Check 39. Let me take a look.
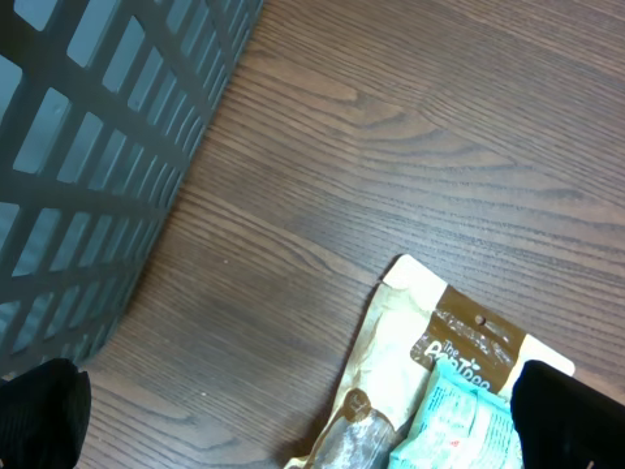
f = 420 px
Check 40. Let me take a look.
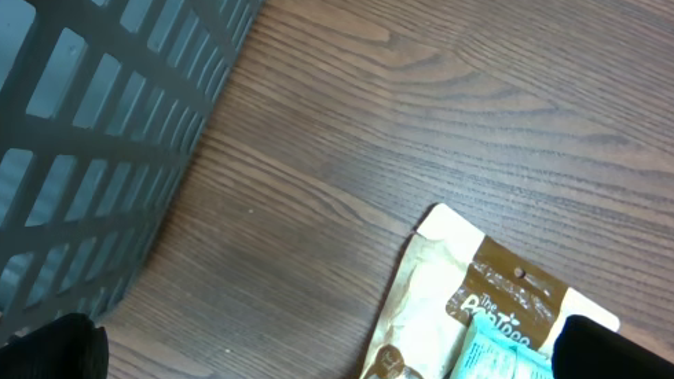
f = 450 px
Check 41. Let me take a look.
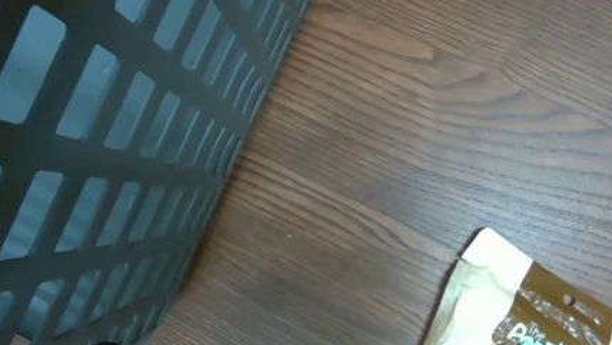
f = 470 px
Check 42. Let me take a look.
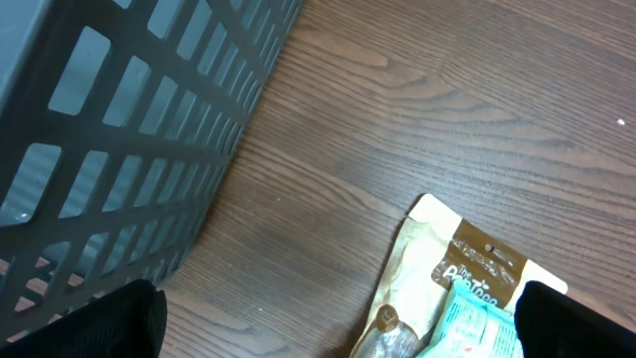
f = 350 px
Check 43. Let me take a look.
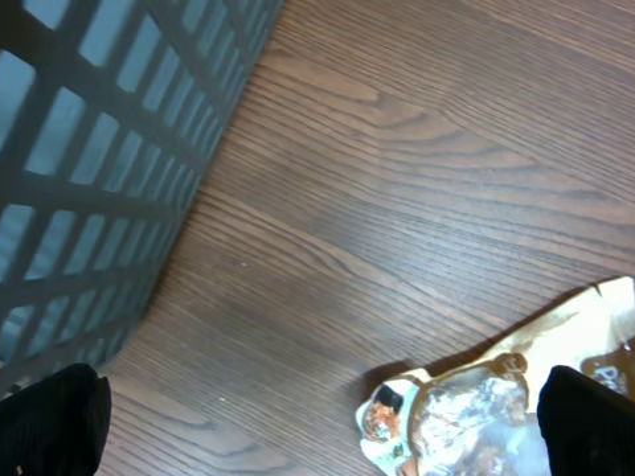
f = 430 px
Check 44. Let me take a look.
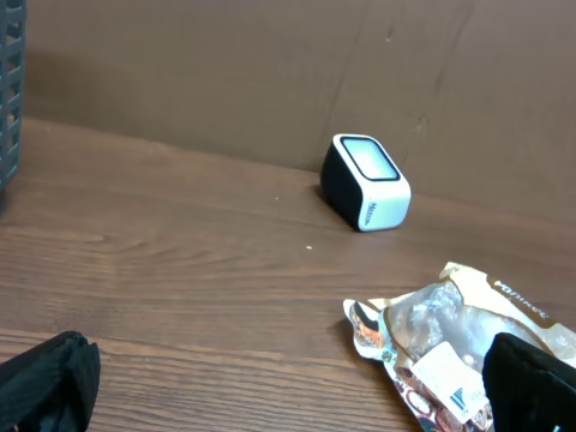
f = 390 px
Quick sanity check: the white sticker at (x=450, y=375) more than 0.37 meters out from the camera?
no

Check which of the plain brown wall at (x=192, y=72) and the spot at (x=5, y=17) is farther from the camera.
the plain brown wall at (x=192, y=72)

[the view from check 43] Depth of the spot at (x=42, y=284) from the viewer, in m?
0.15 meters

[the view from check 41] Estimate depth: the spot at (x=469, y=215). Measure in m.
0.32 meters

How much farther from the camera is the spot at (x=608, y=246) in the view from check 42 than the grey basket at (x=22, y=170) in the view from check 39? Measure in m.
0.18 meters

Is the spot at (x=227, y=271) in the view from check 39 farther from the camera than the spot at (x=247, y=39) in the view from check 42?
yes

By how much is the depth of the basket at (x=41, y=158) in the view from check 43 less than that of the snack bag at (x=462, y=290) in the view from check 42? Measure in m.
0.17 meters

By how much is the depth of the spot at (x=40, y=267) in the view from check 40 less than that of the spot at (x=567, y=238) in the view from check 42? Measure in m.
0.14 meters

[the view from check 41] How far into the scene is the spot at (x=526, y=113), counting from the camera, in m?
0.32 meters

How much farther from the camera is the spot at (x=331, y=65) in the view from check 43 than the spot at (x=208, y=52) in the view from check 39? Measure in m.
0.09 meters

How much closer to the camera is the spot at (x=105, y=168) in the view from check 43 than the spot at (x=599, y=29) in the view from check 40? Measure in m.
0.17 meters

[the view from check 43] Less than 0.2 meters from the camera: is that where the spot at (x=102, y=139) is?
yes

